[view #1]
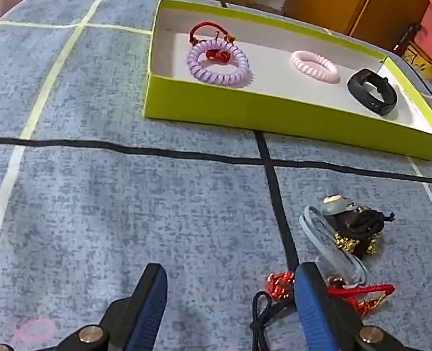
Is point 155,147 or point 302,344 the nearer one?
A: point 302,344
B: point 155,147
A: point 302,344
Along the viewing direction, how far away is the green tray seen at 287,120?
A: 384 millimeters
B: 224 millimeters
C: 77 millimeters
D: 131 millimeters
B: 224 millimeters
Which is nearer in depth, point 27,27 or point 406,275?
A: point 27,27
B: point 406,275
B: point 406,275
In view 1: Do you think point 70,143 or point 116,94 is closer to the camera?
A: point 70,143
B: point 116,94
A: point 70,143
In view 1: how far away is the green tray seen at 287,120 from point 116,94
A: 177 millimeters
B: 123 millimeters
B: 123 millimeters
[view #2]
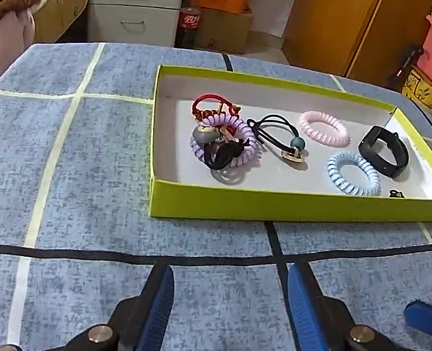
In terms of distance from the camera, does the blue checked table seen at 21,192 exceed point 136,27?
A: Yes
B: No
B: No
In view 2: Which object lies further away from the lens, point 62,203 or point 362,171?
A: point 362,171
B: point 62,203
A: point 362,171
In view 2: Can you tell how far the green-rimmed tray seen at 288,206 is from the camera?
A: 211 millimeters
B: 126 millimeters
A: 211 millimeters
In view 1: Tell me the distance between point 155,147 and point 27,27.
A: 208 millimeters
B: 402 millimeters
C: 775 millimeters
A: 208 millimeters
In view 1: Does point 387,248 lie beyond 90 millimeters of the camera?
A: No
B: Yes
B: Yes
